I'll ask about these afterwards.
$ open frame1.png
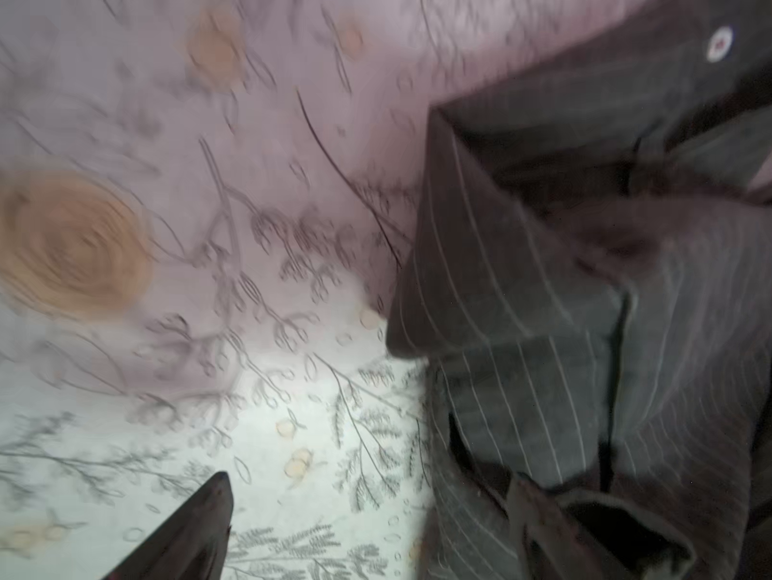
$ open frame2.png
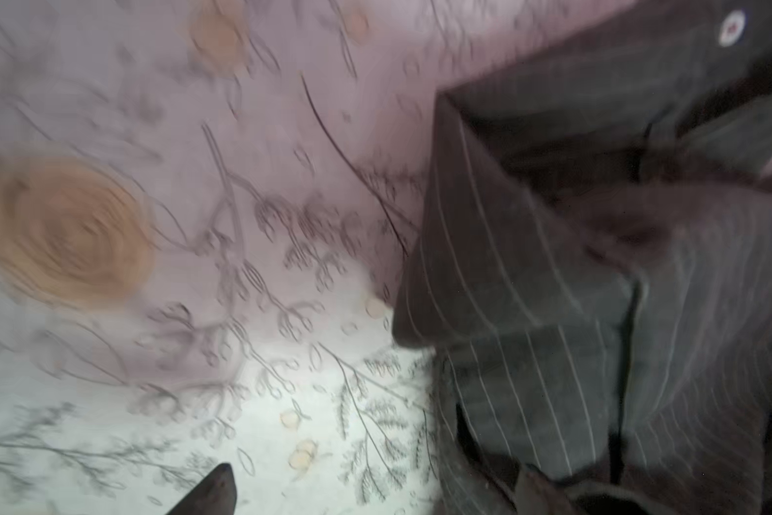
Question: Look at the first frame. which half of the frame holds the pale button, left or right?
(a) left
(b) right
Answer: (b)

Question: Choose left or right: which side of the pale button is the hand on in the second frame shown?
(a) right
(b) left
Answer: (b)

